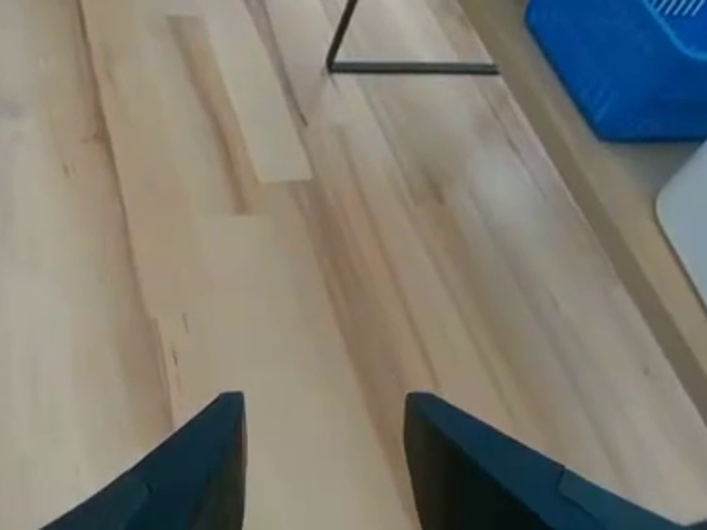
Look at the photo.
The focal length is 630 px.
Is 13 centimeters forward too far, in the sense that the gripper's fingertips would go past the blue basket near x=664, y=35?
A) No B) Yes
A
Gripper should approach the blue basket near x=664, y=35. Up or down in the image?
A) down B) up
B
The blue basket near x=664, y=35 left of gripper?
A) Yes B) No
B
